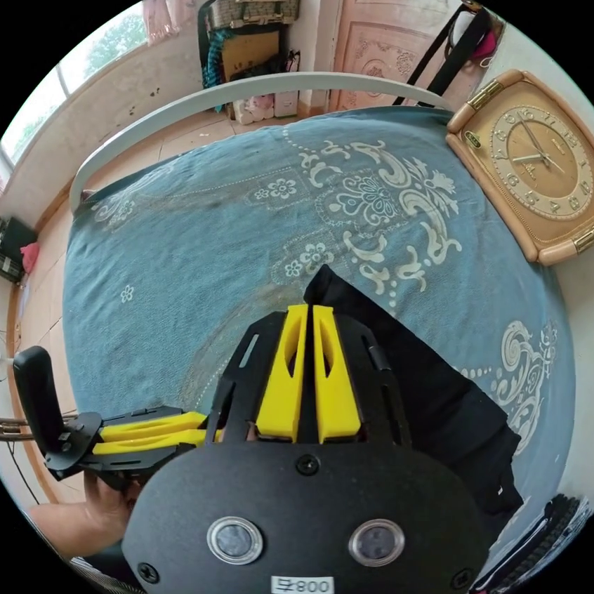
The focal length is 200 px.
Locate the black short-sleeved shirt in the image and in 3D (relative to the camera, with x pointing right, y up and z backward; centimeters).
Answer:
[418, 385], at (15.1, -10.8, -20.0)

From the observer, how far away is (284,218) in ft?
0.903

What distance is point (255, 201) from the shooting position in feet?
0.935

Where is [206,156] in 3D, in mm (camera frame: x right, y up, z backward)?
(-186, 284, -322)

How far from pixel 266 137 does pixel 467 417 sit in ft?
1.945

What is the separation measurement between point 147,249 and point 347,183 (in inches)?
13.43

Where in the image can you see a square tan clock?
(539,168)

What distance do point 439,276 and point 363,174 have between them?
0.710 ft

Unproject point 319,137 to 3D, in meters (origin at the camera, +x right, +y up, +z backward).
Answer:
(0.041, 0.330, -0.331)

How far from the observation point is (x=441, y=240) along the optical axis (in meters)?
0.265

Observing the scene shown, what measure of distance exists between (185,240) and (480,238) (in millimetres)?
518

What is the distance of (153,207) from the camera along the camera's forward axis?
28.6 cm

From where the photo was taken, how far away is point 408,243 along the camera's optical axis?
26.3 centimetres

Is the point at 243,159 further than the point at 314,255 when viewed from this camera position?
Yes

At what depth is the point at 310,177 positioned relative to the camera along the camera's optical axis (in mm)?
298

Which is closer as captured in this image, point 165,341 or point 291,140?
point 165,341

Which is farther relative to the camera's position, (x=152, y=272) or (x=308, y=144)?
(x=308, y=144)

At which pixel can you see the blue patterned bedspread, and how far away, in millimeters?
(201,251), 262 millimeters

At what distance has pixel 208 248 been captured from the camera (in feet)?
0.863

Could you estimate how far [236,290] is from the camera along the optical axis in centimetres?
24.6
